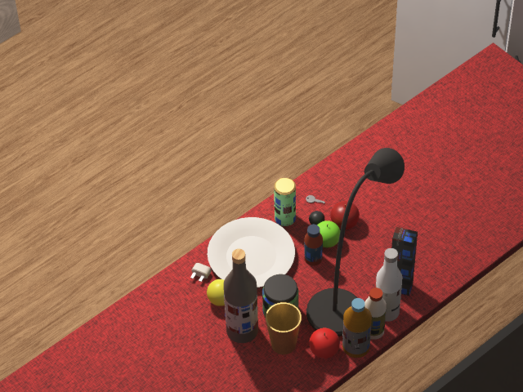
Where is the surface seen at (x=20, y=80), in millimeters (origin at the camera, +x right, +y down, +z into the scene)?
(-795, -381, 5398)

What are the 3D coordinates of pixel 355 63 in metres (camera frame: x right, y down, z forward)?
(0.309, -0.439, 5.419)

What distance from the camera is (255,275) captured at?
397.0 cm

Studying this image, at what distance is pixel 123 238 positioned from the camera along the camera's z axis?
16.353 ft

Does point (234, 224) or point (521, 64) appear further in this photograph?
point (521, 64)

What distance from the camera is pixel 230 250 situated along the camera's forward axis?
158.22 inches

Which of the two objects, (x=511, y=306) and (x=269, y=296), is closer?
(x=269, y=296)

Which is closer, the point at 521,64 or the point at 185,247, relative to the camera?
the point at 521,64

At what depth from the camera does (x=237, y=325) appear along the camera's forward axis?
3.797 metres

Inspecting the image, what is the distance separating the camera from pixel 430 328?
475.8cm

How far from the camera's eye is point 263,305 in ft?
12.683

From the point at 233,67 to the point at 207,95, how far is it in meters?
0.150

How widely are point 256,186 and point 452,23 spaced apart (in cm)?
78.8

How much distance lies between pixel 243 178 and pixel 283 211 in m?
1.115

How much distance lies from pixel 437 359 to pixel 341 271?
2.718 ft

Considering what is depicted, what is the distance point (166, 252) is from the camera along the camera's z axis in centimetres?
494.7

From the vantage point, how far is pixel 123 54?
5.463m

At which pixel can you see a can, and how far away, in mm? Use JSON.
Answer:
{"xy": [284, 202], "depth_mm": 3985}
